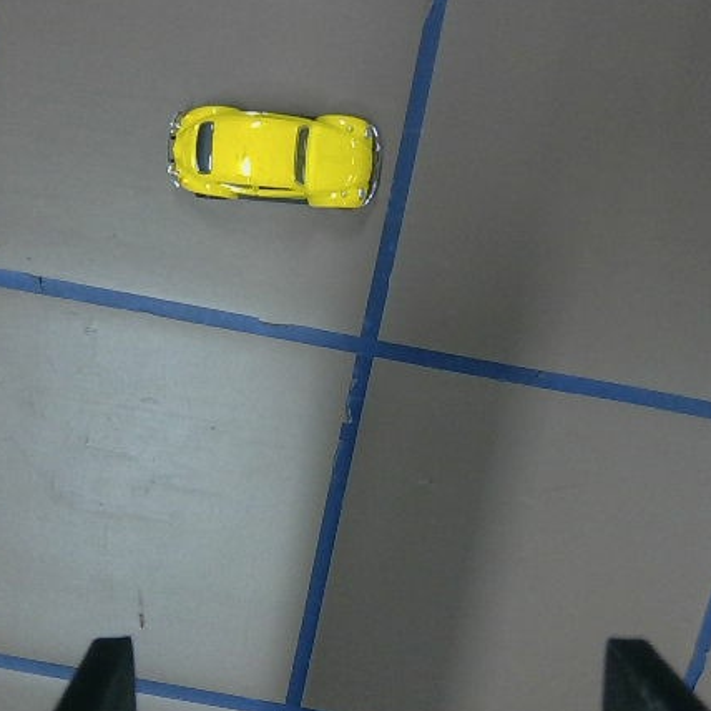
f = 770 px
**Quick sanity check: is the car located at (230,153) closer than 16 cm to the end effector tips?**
Nope

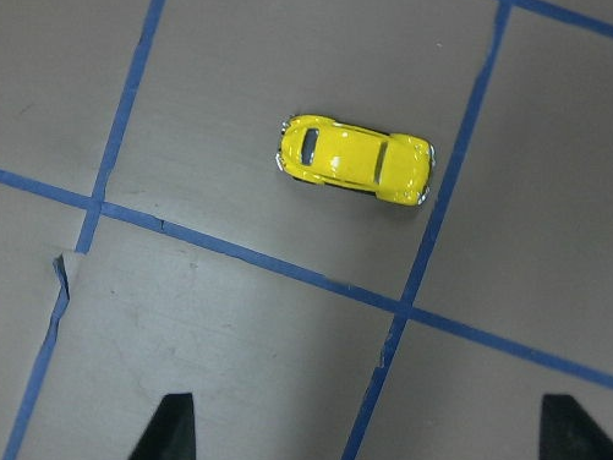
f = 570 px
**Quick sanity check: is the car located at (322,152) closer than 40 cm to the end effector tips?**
Yep

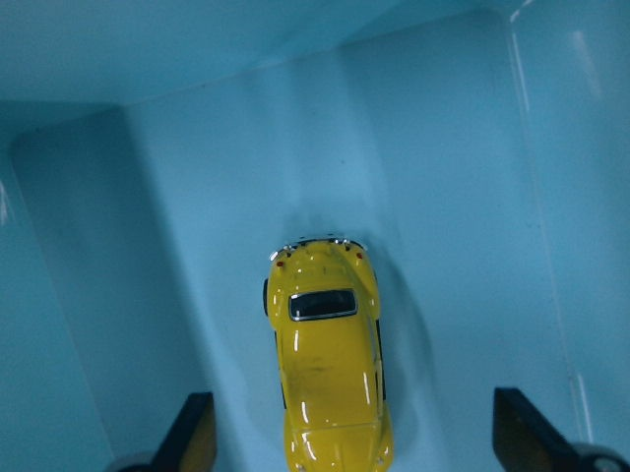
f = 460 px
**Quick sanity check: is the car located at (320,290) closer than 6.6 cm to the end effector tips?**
Yep

